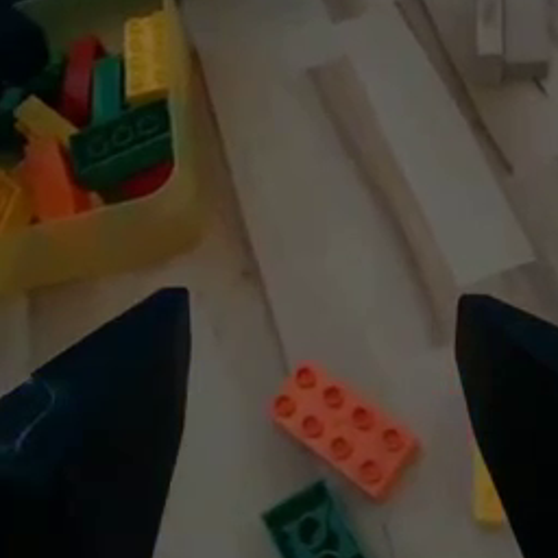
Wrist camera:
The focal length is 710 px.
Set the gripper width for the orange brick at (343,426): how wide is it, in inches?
The real-world width of the orange brick at (343,426) is close to 1.2 in.
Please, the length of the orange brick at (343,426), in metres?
From one end to the other, the orange brick at (343,426) is roughly 0.063 m.
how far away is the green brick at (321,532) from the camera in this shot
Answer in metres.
In this image, the depth of the green brick at (321,532) is roughly 0.290 m.
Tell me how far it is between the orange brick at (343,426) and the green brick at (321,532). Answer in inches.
The distance from the orange brick at (343,426) to the green brick at (321,532) is 1.7 in.
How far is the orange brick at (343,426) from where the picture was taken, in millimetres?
The depth of the orange brick at (343,426) is 311 mm.
